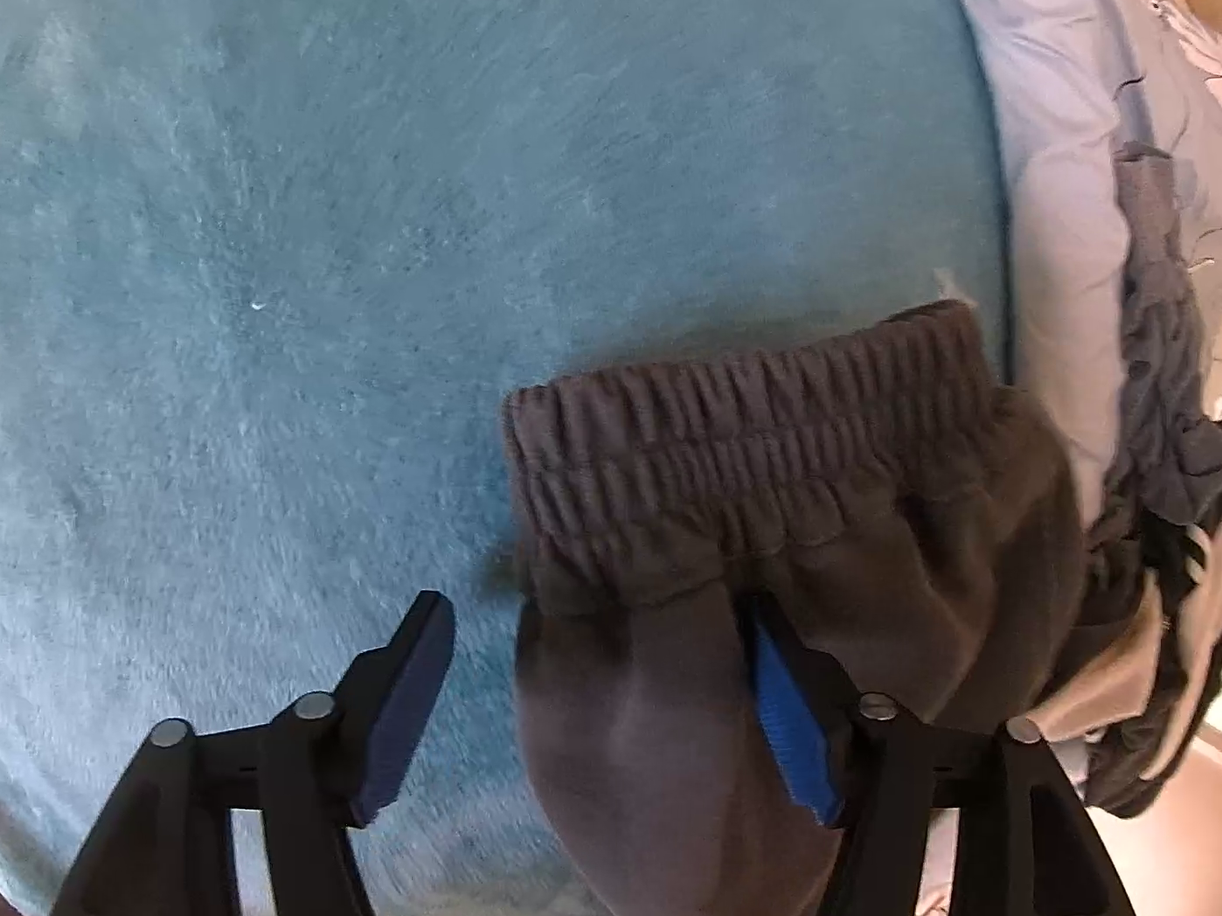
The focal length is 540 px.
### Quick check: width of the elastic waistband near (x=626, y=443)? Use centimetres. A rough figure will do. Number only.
3

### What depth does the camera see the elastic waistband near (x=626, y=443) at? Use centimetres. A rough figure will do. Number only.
11

